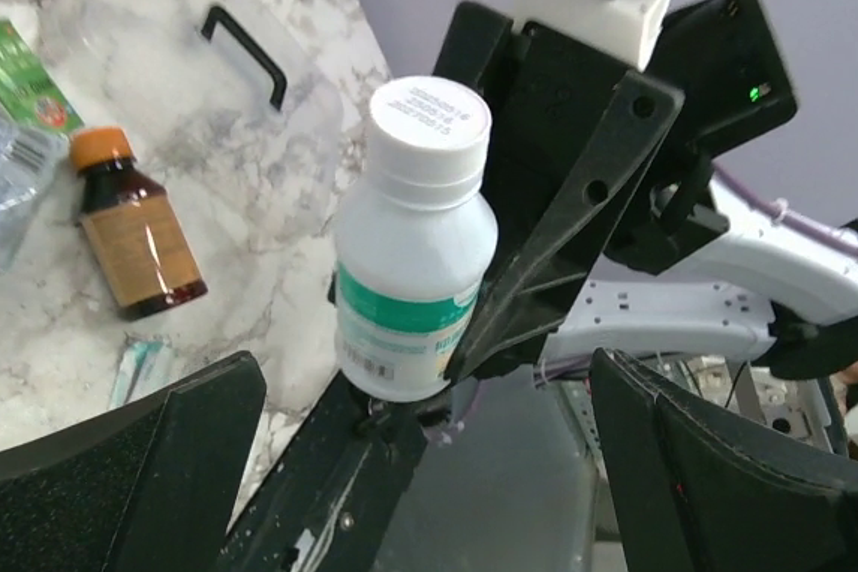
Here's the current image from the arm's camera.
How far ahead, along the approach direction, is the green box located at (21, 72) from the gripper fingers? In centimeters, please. 18.0cm
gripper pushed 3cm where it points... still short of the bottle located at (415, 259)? no
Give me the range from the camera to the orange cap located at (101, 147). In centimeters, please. 29.8cm
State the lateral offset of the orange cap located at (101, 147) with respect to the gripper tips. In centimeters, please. 17.2cm left
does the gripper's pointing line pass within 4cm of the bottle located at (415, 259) yes
